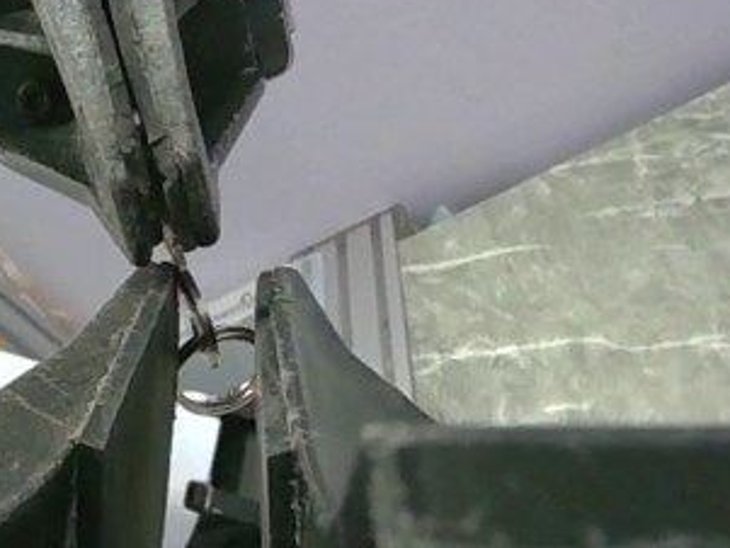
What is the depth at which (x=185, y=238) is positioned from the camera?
12.8 cm

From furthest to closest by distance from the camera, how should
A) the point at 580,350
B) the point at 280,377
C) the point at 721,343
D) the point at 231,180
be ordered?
the point at 231,180, the point at 580,350, the point at 721,343, the point at 280,377

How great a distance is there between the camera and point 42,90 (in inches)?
7.09

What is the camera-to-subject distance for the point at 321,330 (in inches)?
4.59

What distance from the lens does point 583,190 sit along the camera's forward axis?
27.82 inches

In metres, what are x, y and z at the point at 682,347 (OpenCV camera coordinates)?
(0.169, 0.038, 0.594)

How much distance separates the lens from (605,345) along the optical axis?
621 millimetres

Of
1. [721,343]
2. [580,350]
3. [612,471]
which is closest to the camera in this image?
[612,471]

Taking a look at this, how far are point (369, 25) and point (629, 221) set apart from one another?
0.674 feet

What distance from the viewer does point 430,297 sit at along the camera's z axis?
724 millimetres

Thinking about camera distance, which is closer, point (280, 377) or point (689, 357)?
point (280, 377)

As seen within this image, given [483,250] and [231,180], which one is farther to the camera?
[231,180]

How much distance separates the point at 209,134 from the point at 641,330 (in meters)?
0.478

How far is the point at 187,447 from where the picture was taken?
0.490 m

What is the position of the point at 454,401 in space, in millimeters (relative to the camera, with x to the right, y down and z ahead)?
(52, 75, 658)

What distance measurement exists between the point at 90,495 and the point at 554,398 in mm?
558

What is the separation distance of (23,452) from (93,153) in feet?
0.187

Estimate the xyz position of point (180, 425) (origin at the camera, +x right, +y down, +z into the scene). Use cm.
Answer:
(-8.7, 7.0, 49.5)

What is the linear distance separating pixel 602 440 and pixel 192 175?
0.096 m

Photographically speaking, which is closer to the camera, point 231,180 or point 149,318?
point 149,318

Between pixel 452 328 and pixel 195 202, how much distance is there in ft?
1.886

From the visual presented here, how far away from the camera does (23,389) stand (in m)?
0.098

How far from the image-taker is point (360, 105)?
72.6 centimetres
